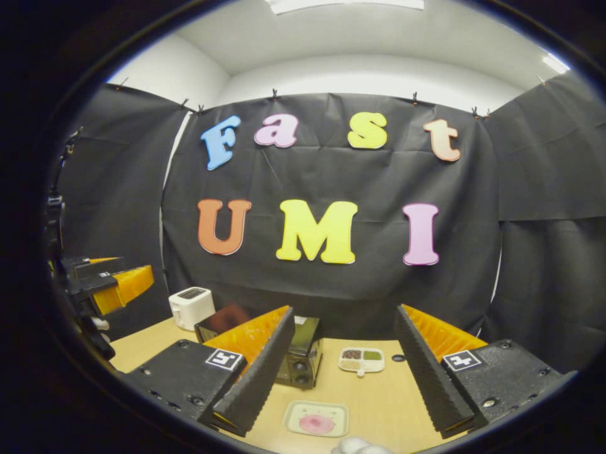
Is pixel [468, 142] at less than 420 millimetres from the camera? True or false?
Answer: false
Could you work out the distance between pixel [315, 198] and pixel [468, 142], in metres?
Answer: 0.935 metres
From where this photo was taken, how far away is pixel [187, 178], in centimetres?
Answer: 88.8 centimetres
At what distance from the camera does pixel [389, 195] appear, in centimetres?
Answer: 80.8 centimetres
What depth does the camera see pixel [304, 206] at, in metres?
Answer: 0.888 metres
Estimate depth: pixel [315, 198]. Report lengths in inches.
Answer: 35.1 inches
